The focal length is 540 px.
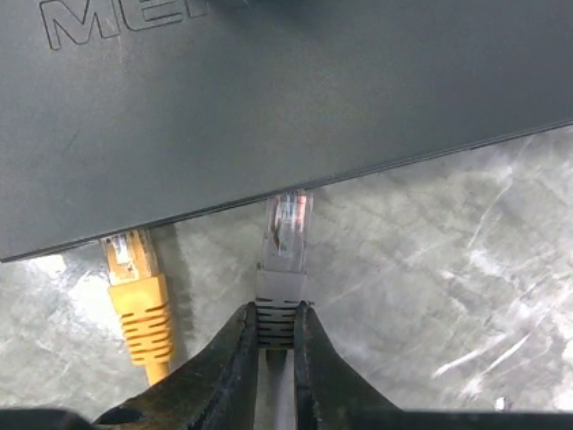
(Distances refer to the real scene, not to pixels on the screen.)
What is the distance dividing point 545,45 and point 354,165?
2.16 inches

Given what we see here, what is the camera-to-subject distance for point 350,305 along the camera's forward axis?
0.153 meters

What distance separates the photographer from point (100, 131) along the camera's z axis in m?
0.127

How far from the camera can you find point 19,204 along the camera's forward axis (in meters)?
0.126

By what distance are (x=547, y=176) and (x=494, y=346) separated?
2.06 inches

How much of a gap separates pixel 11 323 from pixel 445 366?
4.93 inches

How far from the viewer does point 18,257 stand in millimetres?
127

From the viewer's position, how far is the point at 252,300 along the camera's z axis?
0.152 metres

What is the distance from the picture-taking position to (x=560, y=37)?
131 millimetres

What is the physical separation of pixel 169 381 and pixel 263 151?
59 millimetres

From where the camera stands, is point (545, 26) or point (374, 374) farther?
point (374, 374)

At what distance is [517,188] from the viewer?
155mm

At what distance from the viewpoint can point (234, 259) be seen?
5.98 inches

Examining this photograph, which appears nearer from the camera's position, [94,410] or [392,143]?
[392,143]

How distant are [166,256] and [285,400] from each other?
0.173ft

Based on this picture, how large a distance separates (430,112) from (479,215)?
4.1cm

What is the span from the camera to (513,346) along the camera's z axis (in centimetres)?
15.5

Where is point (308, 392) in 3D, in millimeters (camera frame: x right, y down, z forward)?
(4, 29, 85)

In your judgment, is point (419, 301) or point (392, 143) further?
point (419, 301)

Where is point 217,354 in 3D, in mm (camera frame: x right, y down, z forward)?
(-14, 28, 105)

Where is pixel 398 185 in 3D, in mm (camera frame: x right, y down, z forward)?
(32, -8, 154)
